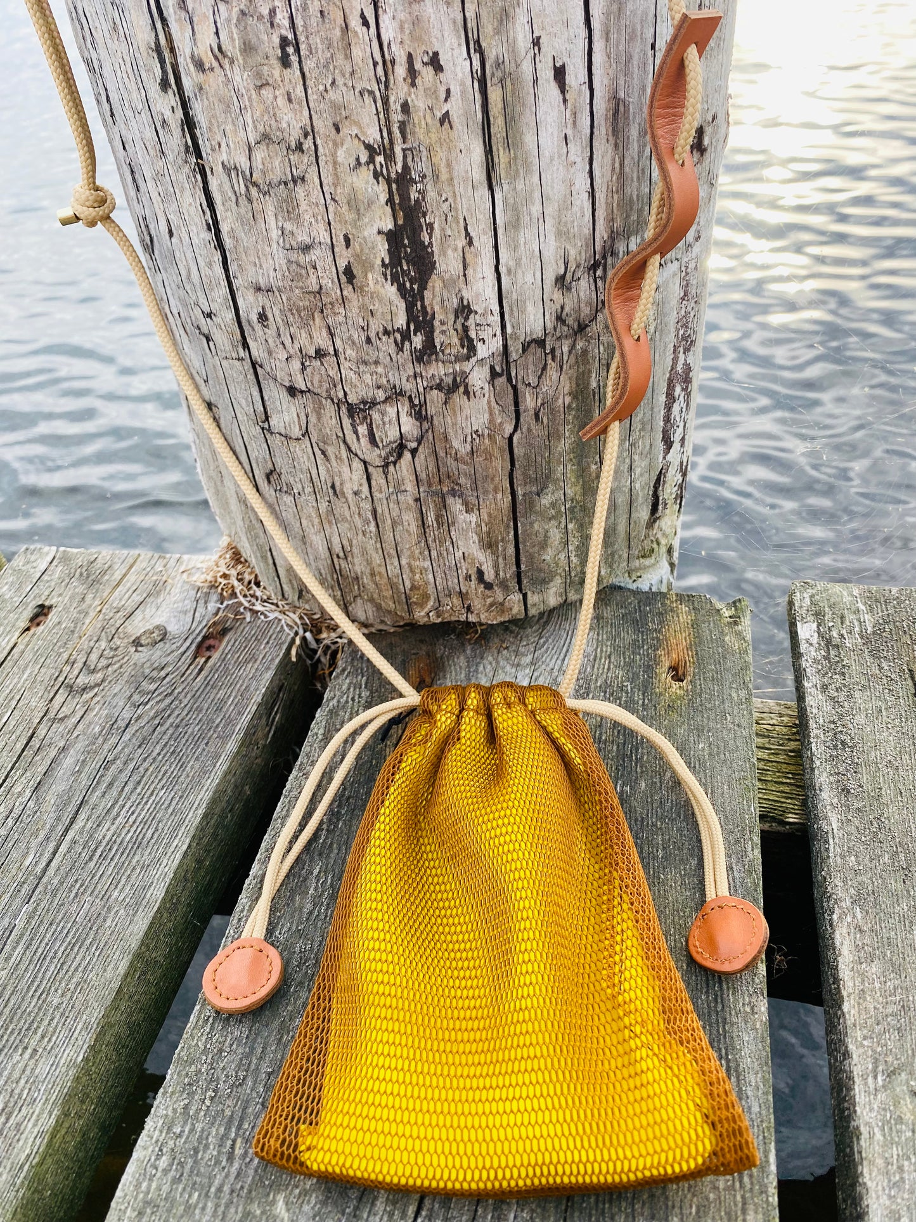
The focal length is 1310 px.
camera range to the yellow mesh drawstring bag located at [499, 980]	19 in
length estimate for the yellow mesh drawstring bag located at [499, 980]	7 in
